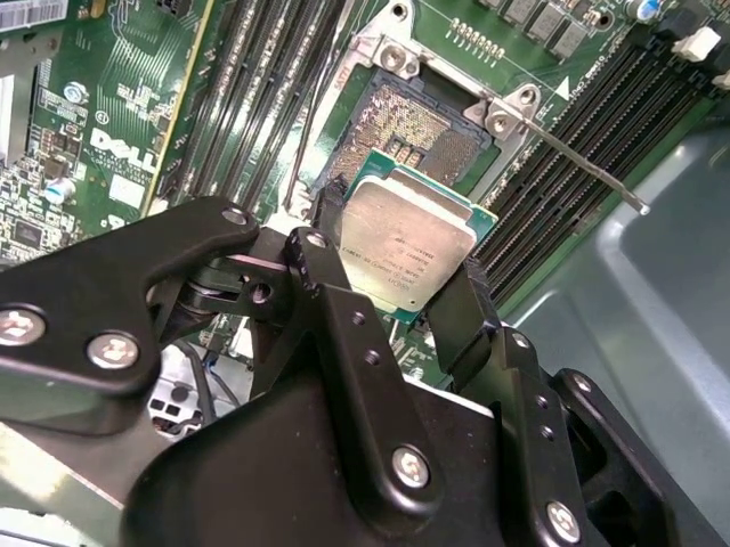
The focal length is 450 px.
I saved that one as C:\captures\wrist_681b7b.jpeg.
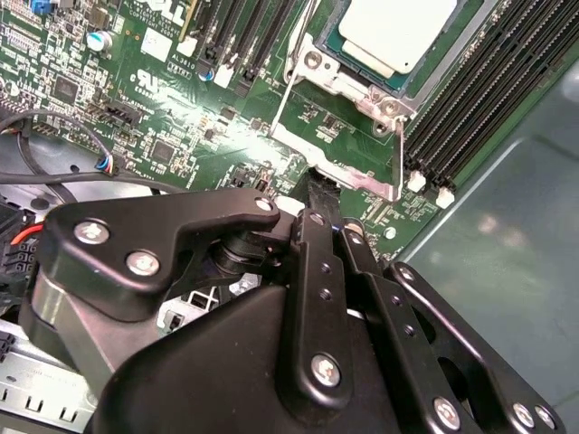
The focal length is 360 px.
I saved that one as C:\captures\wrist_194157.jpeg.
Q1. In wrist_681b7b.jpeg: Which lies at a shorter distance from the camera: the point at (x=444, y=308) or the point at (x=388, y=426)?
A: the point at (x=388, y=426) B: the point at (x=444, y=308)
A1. A

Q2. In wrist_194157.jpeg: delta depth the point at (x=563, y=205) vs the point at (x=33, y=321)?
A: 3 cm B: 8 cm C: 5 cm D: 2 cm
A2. B

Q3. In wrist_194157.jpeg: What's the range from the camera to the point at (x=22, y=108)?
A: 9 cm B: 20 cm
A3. B

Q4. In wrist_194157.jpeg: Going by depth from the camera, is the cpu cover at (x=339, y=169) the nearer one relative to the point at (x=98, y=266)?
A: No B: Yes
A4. A

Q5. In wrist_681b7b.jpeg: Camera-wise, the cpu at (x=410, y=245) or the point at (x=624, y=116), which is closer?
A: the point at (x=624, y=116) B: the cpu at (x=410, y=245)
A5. B

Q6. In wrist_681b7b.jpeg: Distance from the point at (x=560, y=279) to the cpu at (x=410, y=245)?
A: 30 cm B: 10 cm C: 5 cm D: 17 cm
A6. B

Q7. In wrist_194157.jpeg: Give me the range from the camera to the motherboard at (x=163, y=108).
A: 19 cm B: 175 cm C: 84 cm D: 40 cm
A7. A

